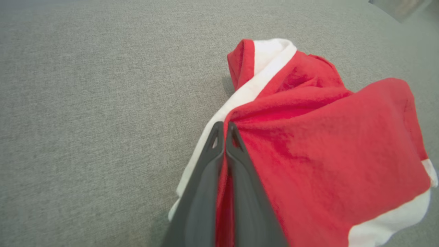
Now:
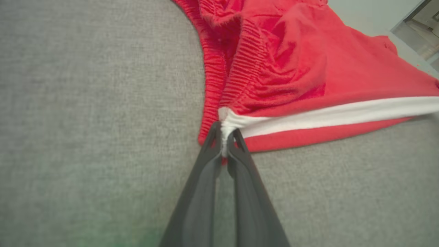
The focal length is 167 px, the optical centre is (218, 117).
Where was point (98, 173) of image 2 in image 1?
out of view
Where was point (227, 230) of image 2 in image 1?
out of view
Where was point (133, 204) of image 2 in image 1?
out of view
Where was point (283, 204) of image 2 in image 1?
out of view
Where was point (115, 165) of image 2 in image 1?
out of view
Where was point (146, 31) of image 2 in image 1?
[99, 184]
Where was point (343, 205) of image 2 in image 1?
out of view
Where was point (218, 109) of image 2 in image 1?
moved
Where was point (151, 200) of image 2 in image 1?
out of view
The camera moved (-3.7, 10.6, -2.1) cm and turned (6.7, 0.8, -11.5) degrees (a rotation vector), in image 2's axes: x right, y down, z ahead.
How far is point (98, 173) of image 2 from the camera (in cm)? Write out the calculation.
In image 1: out of view, so can't triangulate
Depth by eye ≈ 7.6 cm
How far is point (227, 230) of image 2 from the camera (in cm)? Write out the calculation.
In image 1: out of view, so can't triangulate
Depth by eye ≈ 8.2 cm
